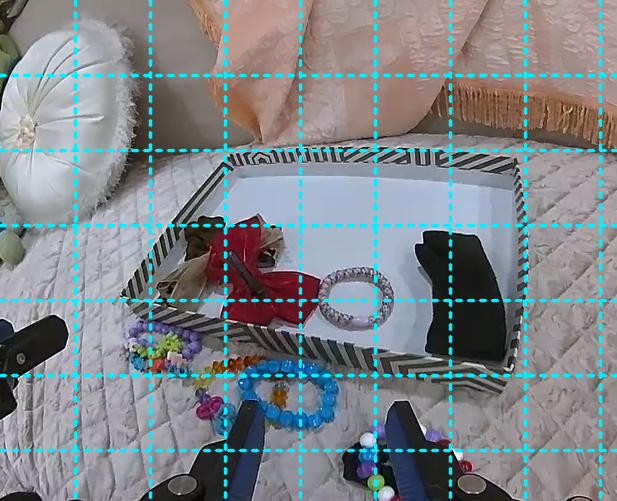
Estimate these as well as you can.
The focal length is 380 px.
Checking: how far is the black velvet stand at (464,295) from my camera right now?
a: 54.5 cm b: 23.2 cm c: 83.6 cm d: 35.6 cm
b
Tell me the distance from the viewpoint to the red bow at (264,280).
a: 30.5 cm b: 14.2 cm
a
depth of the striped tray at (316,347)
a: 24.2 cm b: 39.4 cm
a
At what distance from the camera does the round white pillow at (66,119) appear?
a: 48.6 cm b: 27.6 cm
a
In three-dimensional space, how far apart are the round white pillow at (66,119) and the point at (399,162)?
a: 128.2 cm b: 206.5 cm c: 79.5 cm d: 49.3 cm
d
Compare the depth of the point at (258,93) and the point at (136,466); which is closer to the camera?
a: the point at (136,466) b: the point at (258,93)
a
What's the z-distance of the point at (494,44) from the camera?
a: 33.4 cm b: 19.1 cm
a
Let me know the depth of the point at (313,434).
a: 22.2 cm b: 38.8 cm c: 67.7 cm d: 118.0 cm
a
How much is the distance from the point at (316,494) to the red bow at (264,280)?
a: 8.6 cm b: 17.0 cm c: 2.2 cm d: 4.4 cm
b
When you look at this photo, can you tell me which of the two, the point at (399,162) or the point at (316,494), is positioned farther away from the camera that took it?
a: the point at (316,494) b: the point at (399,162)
b
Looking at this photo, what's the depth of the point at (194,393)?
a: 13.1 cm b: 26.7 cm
b
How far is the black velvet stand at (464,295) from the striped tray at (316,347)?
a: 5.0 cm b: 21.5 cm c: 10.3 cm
c
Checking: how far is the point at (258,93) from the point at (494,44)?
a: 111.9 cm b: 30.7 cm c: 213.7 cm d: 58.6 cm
b
